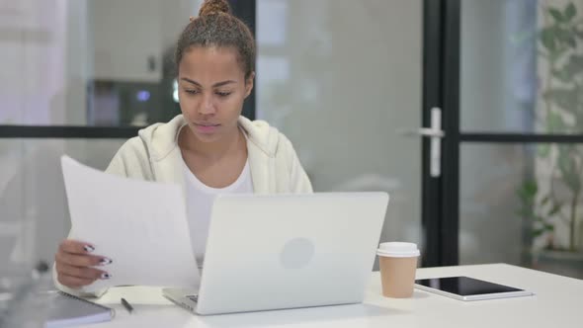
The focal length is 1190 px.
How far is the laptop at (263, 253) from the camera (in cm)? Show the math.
Opposite edges: (164, 290), (366, 284)
True size ≈ 36.0 cm
Apparent size = √((366 − 164)² + (290 − 284)²) = 202 px
Distance = focal length × true size / apparent size = 1190 × 36.0 / 202 = 212.1 cm
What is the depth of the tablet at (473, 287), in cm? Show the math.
Opposite edges: (415, 280), (532, 294)
True size ≈ 23.6 cm
Apparent size = √((532 − 415)² + (294 − 280)²) = 118 px
Distance = focal length × true size / apparent size = 1190 × 23.6 / 118 = 238.0 cm
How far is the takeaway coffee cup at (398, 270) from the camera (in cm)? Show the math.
Opposite edges: (398, 241), (398, 298)
True size ≈ 11.1 cm
Apparent size = 298 − 241 = 57 px
Distance = focal length × true size / apparent size = 1190 × 11.1 / 57 = 231.7 cm
